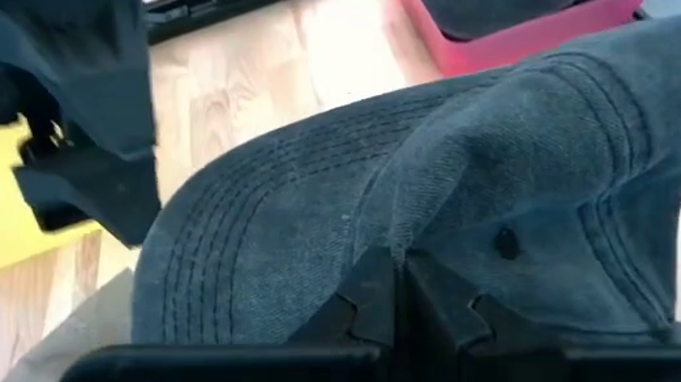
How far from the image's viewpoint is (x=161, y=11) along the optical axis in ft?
1.868

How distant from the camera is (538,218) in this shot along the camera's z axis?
12.5 cm

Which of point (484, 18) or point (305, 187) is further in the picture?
point (484, 18)

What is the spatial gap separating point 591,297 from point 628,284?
1.6cm

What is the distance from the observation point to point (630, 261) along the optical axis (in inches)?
5.17

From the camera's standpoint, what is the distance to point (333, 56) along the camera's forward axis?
1.553 feet

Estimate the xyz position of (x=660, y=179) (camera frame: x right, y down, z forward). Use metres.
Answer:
(0.102, -0.004, 0.129)

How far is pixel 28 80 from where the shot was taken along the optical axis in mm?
180

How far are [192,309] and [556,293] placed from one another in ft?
0.354

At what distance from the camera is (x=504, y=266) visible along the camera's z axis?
4.78 inches

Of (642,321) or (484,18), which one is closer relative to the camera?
(642,321)

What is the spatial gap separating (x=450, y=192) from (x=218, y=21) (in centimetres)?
53.3

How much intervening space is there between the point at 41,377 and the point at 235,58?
0.371 meters

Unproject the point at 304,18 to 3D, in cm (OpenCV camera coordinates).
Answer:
(-4.5, -21.5, 52.2)

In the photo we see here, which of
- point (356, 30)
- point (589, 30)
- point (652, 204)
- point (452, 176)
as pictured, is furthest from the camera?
point (356, 30)

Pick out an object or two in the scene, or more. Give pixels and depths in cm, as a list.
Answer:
- denim-like crown (457,196): 11.3 cm

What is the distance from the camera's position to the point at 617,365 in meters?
0.034

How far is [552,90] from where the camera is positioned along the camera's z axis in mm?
116
